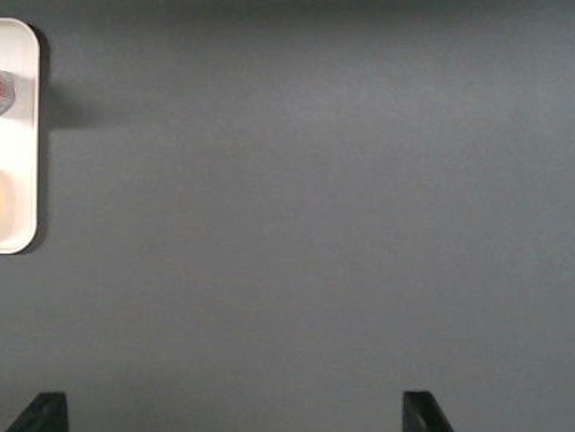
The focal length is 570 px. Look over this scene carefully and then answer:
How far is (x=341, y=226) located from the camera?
2.147 feet

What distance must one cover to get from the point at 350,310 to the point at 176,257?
20.9 centimetres

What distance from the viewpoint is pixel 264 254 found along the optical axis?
652 mm

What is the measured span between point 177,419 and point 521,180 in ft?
1.582

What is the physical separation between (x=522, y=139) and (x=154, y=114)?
16.64 inches

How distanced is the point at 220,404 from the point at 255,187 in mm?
254

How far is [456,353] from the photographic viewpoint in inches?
26.20

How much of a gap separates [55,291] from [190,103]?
0.872ft

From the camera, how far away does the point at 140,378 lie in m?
0.652

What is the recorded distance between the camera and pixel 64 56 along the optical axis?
63.3cm

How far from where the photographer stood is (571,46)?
0.657 m

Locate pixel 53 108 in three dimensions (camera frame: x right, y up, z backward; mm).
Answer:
(-267, 123, -635)

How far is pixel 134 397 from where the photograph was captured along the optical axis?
0.652 metres

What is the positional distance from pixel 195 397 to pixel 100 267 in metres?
0.185

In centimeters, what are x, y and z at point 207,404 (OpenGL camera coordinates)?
(-9.3, -21.8, -65.6)

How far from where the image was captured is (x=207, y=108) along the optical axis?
64.3 cm

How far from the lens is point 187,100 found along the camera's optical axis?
641mm

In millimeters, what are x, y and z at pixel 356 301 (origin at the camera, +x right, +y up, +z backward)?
(78, -98, -659)
